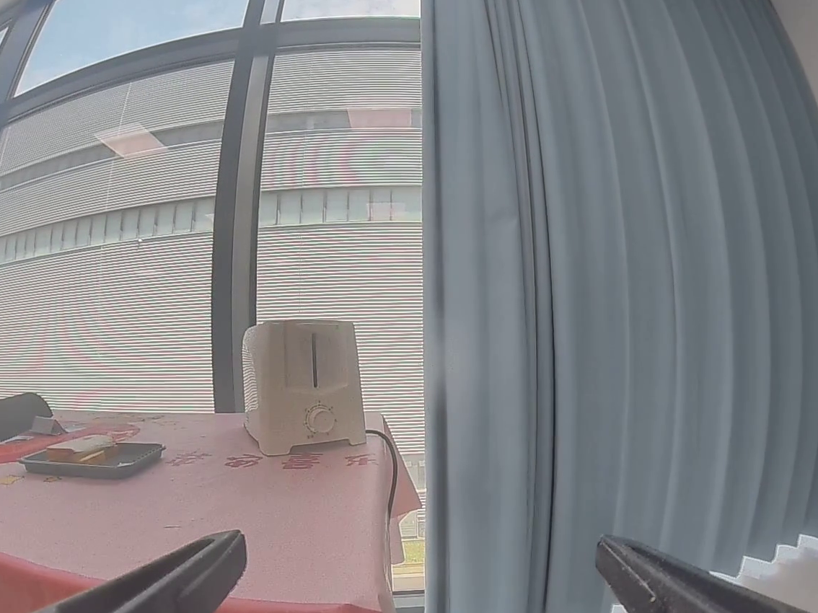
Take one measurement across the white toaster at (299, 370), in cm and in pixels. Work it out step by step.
True size ~ 15.2 cm
Endpoints: (294, 319), (307, 444)
Size in pixels = sqrt((307 - 294)**2 + (444 - 319)**2) = 126 px
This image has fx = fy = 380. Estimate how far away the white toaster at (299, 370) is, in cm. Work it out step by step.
Distance = focal length * true size / size in pixels = 380 * 15.2 / 126 = 45.8 cm
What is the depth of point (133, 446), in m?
0.40
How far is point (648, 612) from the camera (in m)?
0.07
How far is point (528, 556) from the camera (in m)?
0.86
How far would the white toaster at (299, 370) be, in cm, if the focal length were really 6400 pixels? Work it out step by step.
Distance = focal length * true size / size in pixels = 6400 * 15.2 / 126 = 772.1 cm
